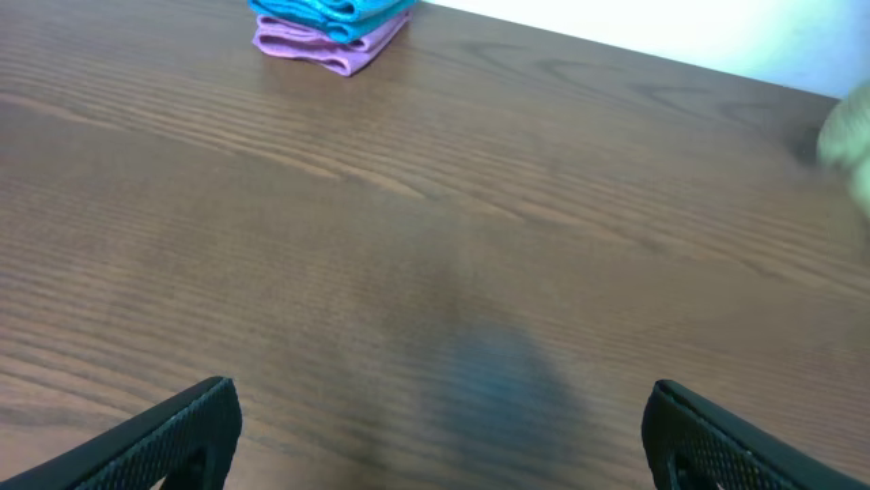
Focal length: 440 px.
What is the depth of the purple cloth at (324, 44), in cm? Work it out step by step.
True size ≈ 12.4 cm
Edge pixels: (259, 48), (388, 42)
Size in the image = √((388 - 259)² + (48 - 42)²) = 129 px
Distance from the camera = focal length · true size / size in the image = 440 · 12.4 / 129 = 42.3 cm
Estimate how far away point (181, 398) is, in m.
0.08
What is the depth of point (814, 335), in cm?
29.3
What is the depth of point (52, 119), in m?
0.32
